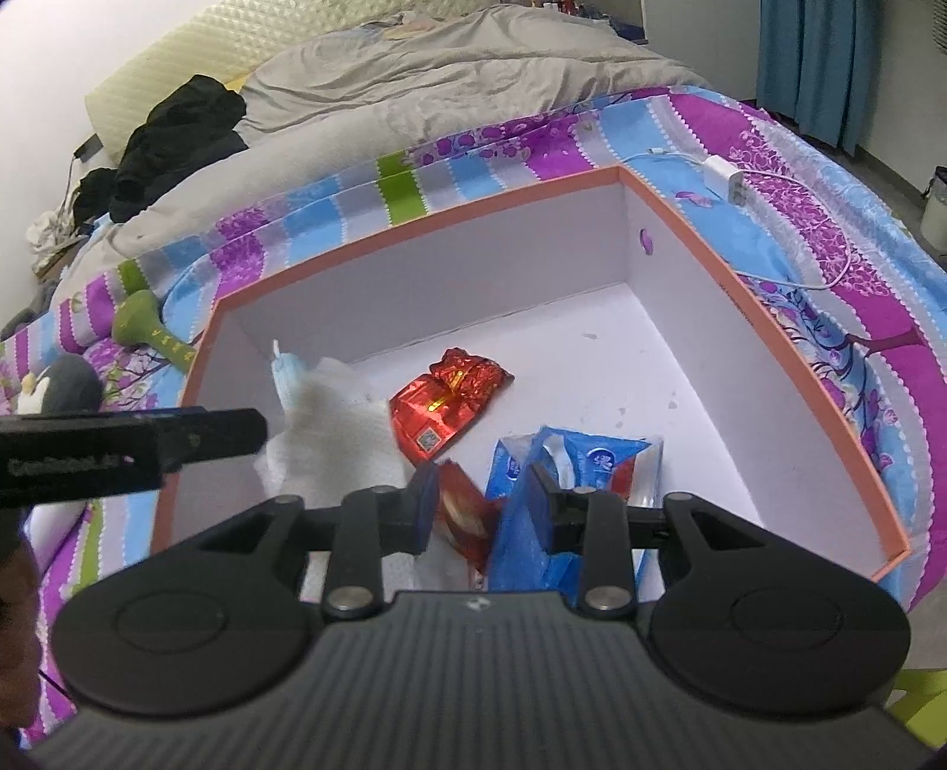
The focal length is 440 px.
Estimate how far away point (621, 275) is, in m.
0.36
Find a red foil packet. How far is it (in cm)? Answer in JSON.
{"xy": [446, 402], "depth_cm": 31.6}
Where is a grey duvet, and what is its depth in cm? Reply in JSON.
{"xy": [450, 64], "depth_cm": 70.0}
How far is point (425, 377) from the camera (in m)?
0.33
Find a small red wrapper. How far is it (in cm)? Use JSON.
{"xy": [466, 515], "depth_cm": 21.6}
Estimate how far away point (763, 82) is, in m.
1.44
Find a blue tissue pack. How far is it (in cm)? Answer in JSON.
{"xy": [580, 467], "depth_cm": 20.1}
